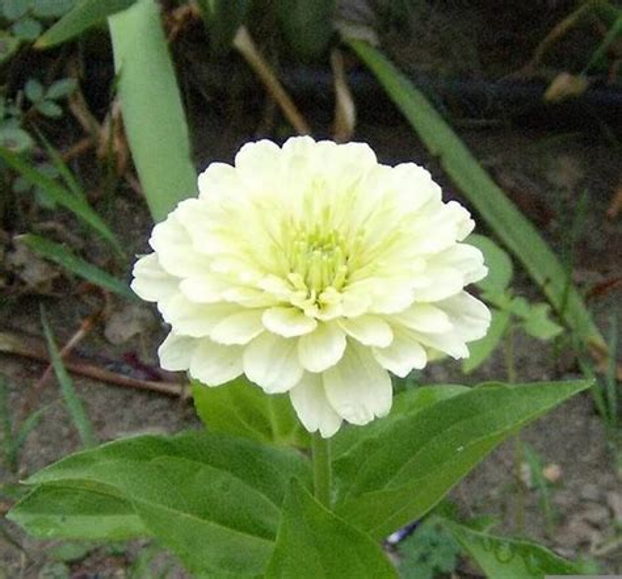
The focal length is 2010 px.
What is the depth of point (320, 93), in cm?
68.7
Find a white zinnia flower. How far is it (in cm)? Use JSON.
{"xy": [315, 278], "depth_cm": 43.1}
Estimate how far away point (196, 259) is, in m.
0.428
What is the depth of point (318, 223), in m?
0.437
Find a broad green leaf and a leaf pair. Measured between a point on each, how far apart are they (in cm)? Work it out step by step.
Broad green leaf: pixel (486, 196), depth ≈ 64.1 cm
Leaf pair: pixel (261, 493), depth ≈ 47.8 cm
Difference across the image ≈ 10.3 cm
Depth difference = 64.1 - 47.8 = 16.3 cm
Distance = √(difference across the image² + depth difference²) = √(10.3² + 16.3²) = 19.3 cm
